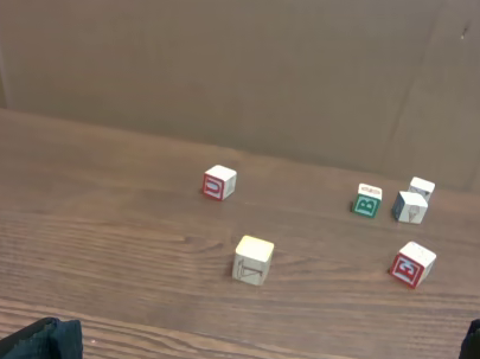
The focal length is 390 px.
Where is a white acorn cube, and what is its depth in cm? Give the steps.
Pixel: (253, 249)
Endpoints: (246, 282), (258, 239)
Size in pixels = sqrt((258 - 246)^2 + (282 - 239)^2) = 45 px
Real size: about 4.1 cm
Distance from the camera = focal length * real size / size in pixels = 390 * 4.1 / 45 = 35.5 cm
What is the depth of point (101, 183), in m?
0.470
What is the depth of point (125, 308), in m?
0.309
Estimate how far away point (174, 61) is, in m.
0.594
